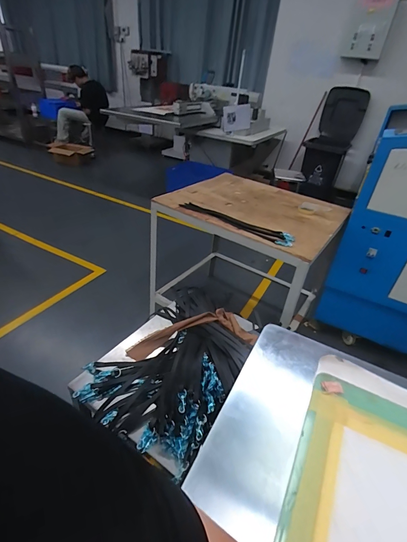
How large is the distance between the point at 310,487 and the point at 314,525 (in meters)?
0.037

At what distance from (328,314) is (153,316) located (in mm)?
1073

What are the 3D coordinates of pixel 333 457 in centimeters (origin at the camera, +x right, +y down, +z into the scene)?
(17.5, 25.0, 40.3)

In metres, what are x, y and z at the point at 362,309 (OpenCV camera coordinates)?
(0.811, 0.197, 1.536)

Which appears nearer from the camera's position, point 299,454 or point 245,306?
point 299,454

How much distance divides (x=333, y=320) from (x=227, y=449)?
4.584 ft

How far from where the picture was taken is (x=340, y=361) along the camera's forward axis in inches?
20.55

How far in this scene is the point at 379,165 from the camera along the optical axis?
121.4 centimetres

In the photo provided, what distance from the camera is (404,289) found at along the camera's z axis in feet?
4.585

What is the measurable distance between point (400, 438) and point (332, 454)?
0.372ft

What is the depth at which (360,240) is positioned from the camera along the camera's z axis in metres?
1.373

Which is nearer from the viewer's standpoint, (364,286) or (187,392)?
(187,392)

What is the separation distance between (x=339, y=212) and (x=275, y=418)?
1.233m

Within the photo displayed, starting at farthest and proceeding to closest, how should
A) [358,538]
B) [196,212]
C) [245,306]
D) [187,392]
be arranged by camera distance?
[245,306]
[196,212]
[187,392]
[358,538]

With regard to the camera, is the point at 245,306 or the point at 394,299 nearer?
the point at 394,299

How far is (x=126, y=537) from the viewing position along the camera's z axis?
0.220 metres

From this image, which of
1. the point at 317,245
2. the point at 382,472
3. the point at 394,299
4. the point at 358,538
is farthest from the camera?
the point at 394,299

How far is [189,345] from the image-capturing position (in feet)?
2.747

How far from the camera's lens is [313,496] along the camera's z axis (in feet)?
1.180

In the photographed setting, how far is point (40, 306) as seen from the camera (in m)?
1.856

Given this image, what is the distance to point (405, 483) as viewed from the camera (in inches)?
15.44

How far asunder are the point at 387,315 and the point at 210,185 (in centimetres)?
110.6

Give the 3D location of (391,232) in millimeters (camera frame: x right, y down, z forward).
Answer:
(811, -168, 1298)
